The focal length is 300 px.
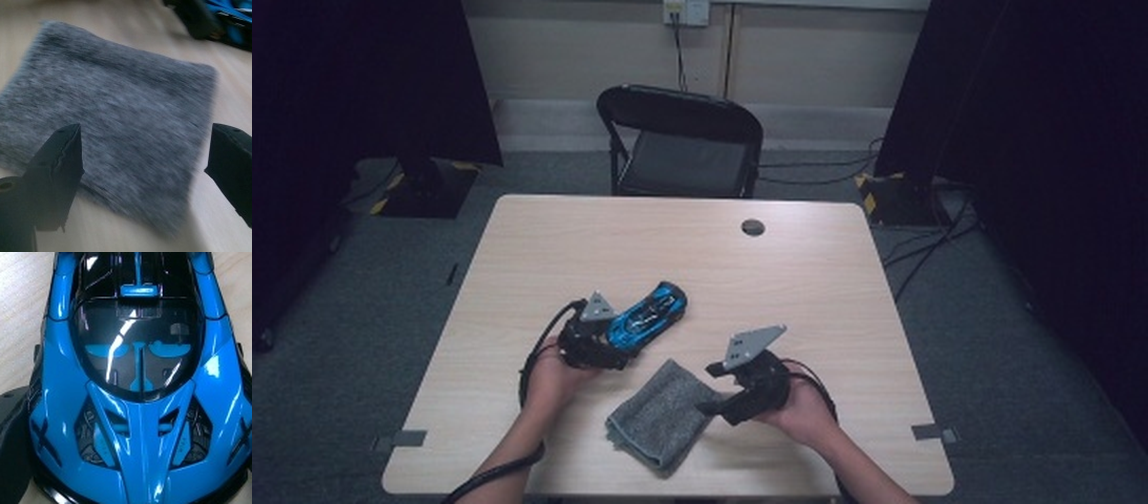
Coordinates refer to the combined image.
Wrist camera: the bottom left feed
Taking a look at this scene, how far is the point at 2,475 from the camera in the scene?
0.213ft

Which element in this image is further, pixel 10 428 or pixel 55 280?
pixel 55 280

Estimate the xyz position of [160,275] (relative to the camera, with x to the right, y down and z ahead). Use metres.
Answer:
(0.010, -0.030, 0.091)

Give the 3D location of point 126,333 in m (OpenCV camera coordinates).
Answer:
(0.000, -0.012, 0.085)

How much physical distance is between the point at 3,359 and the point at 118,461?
0.242 feet

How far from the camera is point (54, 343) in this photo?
86 mm

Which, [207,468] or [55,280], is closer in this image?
[207,468]

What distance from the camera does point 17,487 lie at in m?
0.073

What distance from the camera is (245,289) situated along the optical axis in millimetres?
150

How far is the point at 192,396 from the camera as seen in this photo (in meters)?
0.081

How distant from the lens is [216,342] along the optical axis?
0.088m

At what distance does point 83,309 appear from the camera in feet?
0.285

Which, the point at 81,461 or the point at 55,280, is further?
the point at 55,280

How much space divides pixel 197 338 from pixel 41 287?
90mm

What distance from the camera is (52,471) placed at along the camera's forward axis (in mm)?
76

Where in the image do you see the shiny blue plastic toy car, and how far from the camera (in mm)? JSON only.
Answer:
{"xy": [142, 392], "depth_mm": 80}

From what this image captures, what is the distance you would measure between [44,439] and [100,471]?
0.054ft
